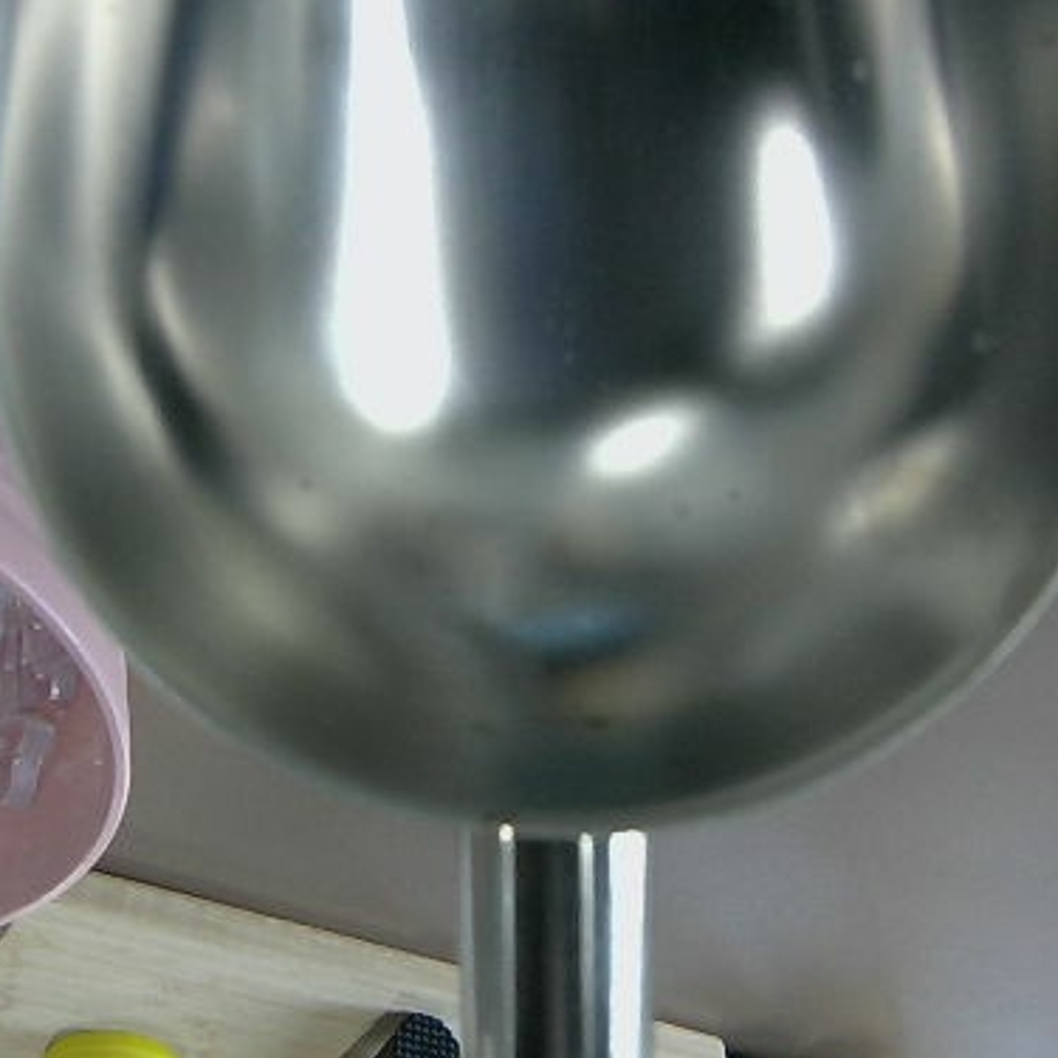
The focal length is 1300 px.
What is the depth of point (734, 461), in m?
0.112
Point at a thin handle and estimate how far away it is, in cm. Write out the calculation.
Pixel: (557, 904)
Edge pixels: (466, 997), (647, 997)
Size in pixels = 647 - 466 = 181 px
Physical size ~ 1.5 cm
Depth = focal length * physical size / size in pixels = 1300 * 1.5 / 181 = 10.8 cm
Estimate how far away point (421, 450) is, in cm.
11.6
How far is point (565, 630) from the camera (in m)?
0.109
